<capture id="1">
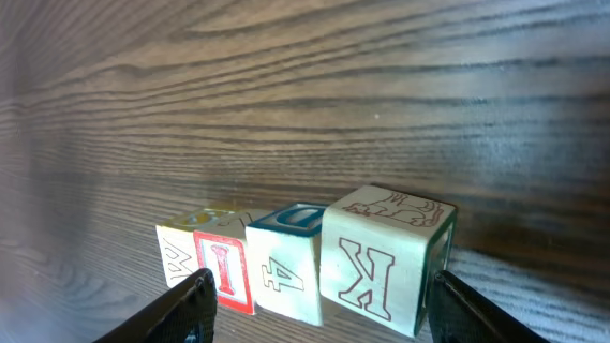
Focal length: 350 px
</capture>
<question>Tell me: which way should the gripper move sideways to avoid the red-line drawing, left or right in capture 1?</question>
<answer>Left</answer>
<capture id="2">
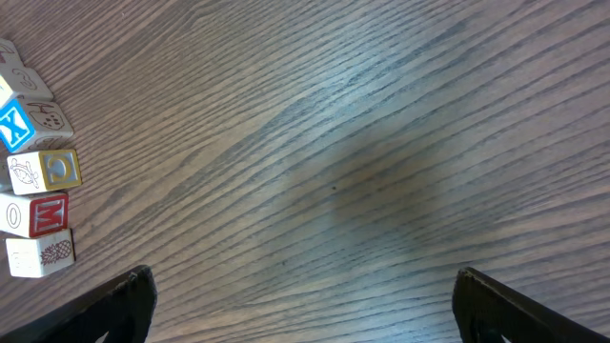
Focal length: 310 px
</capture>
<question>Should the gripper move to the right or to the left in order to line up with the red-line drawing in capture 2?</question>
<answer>Left</answer>
